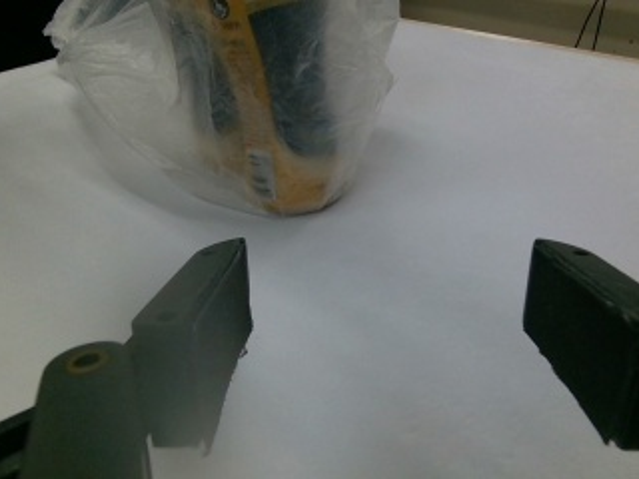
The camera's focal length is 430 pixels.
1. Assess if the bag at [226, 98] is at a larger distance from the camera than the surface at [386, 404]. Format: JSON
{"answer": true}
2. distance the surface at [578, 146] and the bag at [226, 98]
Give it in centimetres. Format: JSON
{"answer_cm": 22.9}
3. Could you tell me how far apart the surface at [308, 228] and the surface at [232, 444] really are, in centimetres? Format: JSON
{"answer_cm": 12.3}
